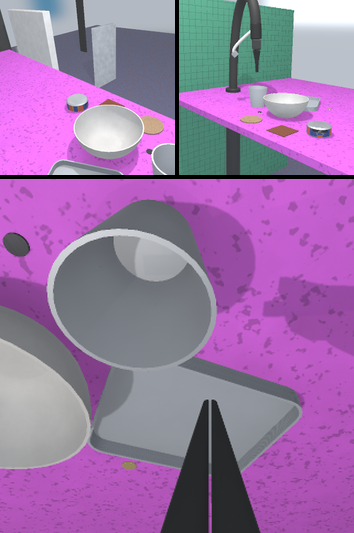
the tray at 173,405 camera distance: 36.5 cm
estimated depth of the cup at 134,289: 24.6 cm
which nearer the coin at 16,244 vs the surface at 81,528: The coin at 16,244
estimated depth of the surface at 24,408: 35.3 cm
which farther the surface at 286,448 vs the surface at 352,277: The surface at 286,448
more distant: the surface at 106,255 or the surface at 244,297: The surface at 244,297
